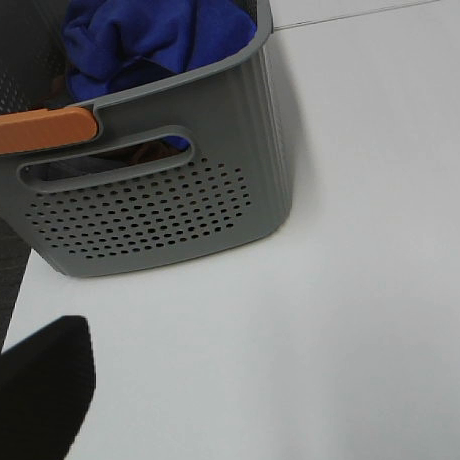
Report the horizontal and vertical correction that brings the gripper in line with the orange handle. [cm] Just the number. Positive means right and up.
(-15.3, 1.5)
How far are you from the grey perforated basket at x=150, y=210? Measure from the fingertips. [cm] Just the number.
28.8
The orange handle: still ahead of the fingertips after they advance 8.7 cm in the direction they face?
yes
